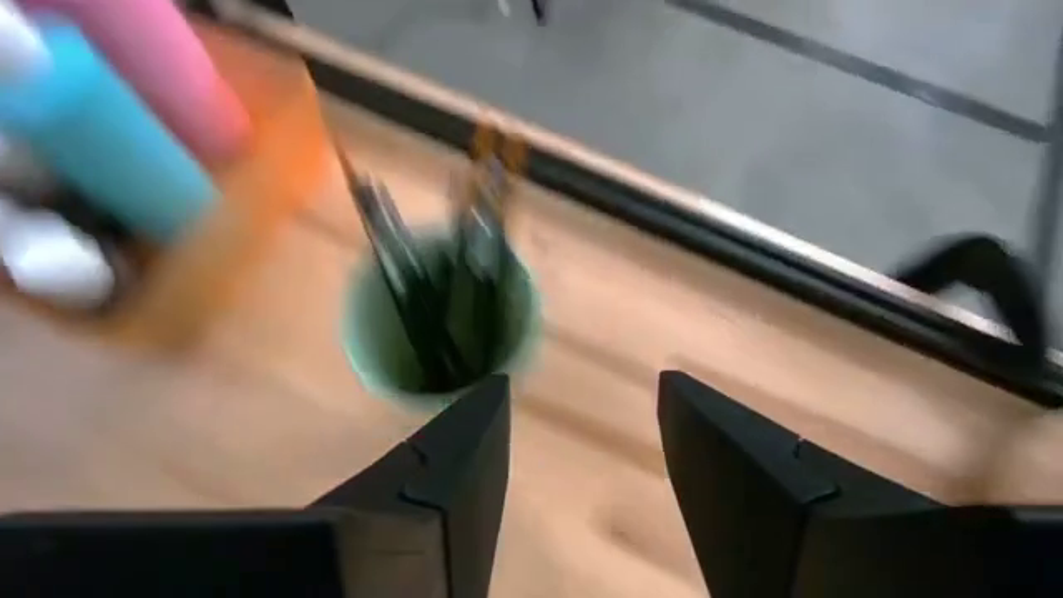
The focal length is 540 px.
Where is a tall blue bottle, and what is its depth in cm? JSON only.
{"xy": [75, 113], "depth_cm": 21.7}
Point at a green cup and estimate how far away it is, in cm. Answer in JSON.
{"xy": [382, 356], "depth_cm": 23.3}
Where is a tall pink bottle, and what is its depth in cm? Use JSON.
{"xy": [138, 30], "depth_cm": 26.7}
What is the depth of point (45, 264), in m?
0.224
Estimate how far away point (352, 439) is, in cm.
30.0
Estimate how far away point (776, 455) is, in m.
0.069
